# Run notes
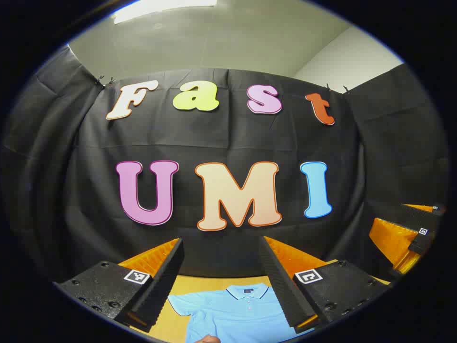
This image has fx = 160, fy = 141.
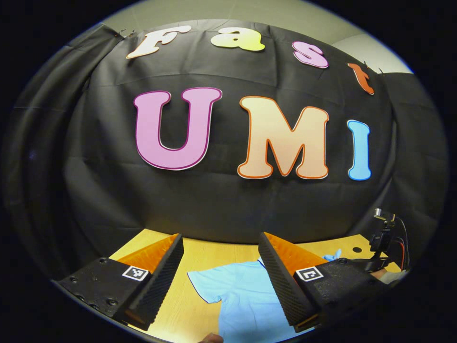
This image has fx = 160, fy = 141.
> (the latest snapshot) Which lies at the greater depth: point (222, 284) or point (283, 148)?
I'd go with point (283, 148).
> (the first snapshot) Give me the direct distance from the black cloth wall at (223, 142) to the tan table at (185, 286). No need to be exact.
I'd say 28 inches.
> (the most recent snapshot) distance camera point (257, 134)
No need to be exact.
Roughly 17 inches.
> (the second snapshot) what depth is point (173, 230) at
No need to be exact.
Close to 21 inches.
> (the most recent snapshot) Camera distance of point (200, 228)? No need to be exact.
About 21 inches.
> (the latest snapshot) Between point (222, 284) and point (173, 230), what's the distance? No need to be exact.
About 12 inches.
